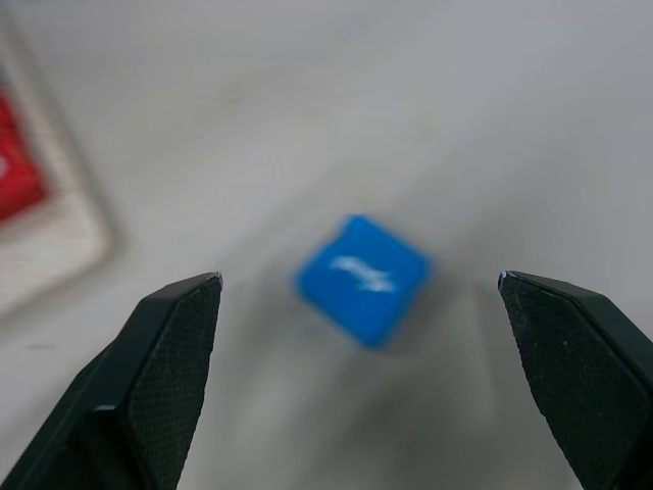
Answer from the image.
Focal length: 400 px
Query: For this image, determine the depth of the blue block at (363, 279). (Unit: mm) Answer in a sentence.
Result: Along the camera's viewing axis, the blue block at (363, 279) is 117 mm out.
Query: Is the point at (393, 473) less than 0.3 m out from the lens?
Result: yes
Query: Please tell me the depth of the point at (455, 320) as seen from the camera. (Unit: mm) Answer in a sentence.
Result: Relative to the camera, the point at (455, 320) sits at a depth of 123 mm.
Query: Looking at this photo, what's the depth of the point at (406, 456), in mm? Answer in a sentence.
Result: The distance between the lens and the point at (406, 456) is 108 mm.
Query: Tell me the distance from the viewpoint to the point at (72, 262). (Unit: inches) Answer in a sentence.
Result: In this image, the depth of the point at (72, 262) is roughly 5.3 in.
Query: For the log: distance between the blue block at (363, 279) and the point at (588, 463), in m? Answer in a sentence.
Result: The Euclidean distance from the blue block at (363, 279) to the point at (588, 463) measures 0.065 m.
